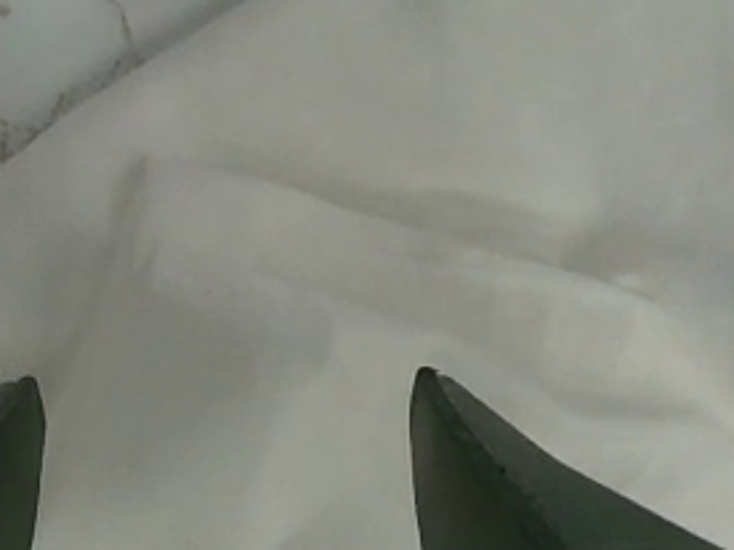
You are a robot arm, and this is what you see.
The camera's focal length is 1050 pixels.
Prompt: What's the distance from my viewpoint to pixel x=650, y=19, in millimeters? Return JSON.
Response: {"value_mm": 203}

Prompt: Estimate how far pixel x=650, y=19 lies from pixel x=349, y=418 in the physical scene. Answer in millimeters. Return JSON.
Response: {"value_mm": 94}

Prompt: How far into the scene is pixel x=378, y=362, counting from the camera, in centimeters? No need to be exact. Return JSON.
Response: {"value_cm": 20}

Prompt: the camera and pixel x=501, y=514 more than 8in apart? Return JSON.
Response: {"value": false}

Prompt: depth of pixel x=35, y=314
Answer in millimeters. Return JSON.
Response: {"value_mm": 192}

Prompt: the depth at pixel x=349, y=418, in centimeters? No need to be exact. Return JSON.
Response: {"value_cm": 20}

